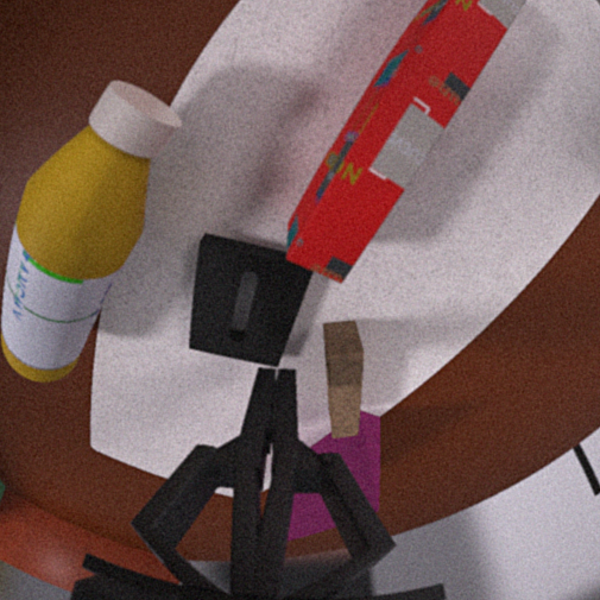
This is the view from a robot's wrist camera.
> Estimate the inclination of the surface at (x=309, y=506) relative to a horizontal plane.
about 90°
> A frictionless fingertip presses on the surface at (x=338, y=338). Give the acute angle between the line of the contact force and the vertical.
about 90°
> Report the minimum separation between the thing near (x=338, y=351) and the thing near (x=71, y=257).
about 9.7 cm
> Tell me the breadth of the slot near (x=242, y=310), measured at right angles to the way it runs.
about 0.8 cm
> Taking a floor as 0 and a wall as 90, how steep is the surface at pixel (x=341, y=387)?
about 0°
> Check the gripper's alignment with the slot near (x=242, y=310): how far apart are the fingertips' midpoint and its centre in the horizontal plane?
about 3.4 cm
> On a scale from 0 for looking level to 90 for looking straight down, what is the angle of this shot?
about 56°
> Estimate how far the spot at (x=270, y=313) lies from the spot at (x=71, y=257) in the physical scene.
about 9.1 cm
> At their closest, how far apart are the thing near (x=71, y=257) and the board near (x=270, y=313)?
about 2.5 cm
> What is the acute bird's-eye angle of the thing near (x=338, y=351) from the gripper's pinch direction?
about 82°
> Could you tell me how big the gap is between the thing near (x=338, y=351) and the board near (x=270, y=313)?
about 1.6 cm
